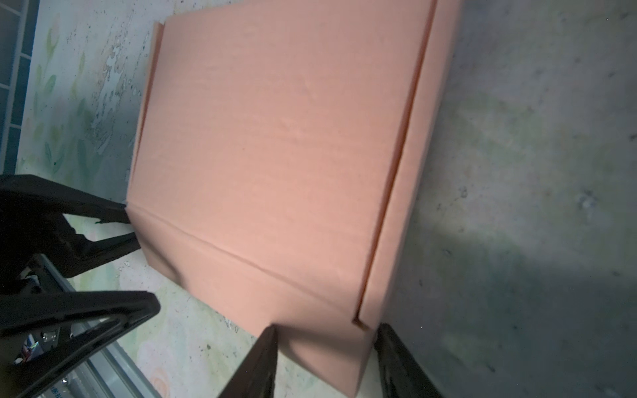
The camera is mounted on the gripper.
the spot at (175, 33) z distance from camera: 0.12 meters
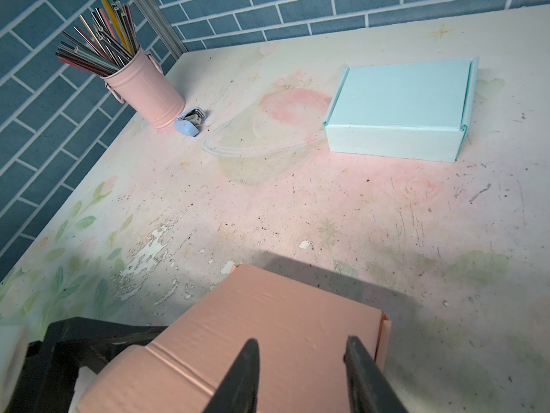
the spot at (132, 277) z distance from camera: 0.36 meters
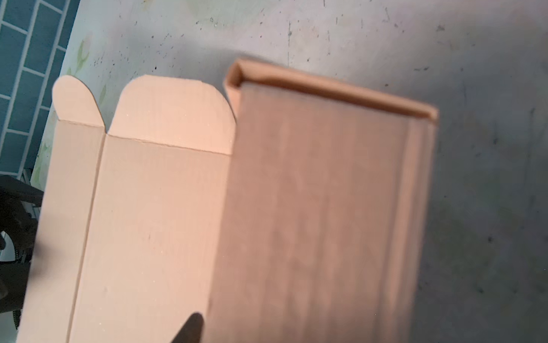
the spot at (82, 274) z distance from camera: 0.16 meters
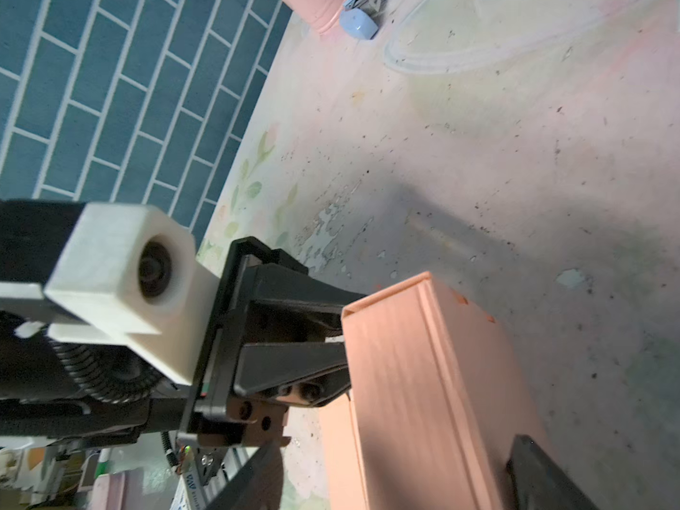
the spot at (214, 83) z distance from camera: 0.62 meters
